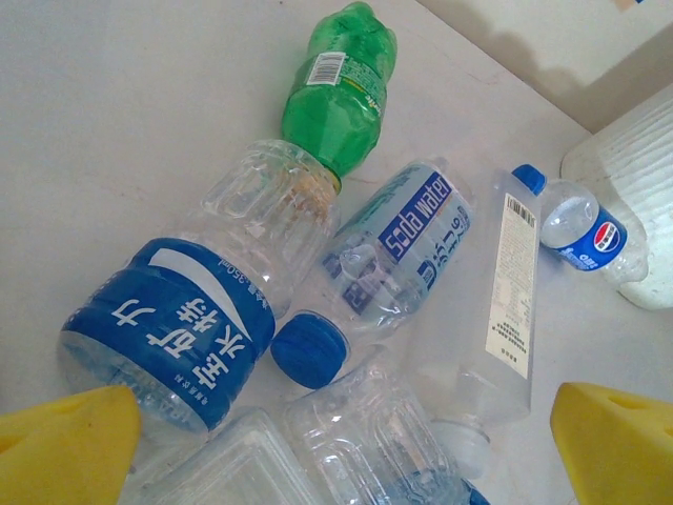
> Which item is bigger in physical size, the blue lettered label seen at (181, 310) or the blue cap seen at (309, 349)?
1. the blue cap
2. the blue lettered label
2. the blue lettered label
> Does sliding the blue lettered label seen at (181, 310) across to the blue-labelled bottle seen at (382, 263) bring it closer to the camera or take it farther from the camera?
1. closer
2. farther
2. farther
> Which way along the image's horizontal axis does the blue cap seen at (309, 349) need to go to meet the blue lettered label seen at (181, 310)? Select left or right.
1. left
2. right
1. left
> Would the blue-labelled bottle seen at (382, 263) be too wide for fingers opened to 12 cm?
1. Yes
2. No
2. No
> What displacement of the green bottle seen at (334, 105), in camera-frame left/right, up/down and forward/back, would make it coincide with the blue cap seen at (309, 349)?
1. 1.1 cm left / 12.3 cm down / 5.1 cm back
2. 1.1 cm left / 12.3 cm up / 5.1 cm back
1. 1.1 cm left / 12.3 cm down / 5.1 cm back
